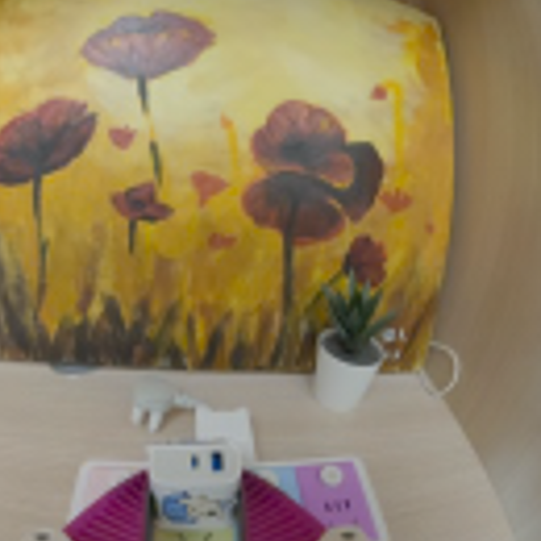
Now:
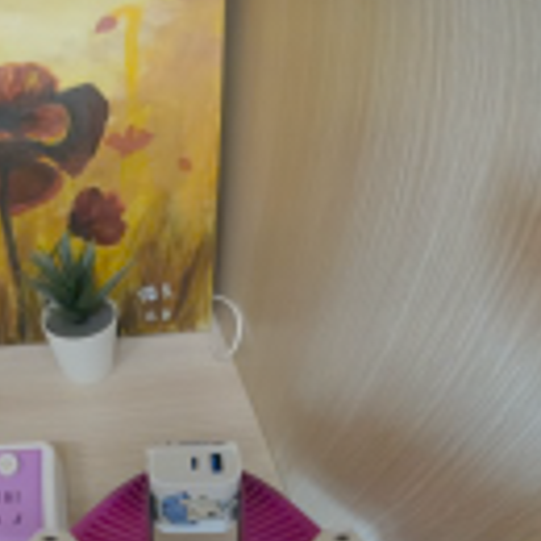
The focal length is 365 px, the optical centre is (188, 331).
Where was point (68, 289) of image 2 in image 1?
[356, 320]
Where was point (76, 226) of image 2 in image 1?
[349, 267]
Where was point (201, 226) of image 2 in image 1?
[433, 282]
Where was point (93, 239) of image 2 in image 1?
[360, 280]
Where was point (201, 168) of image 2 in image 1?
[439, 233]
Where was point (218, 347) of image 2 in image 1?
[429, 387]
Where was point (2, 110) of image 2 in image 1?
[296, 144]
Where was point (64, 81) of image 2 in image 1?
[351, 134]
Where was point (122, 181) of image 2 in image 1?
[388, 234]
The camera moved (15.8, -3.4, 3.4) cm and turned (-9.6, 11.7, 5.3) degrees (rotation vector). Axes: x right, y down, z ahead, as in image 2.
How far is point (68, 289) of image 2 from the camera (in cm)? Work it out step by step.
In image 1: (356, 320)
Lens distortion: too large to triangulate
Depth ~ 24.9 cm
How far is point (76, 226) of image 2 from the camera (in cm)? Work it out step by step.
In image 1: (349, 267)
Lens distortion: too large to triangulate
Depth ~ 26.7 cm
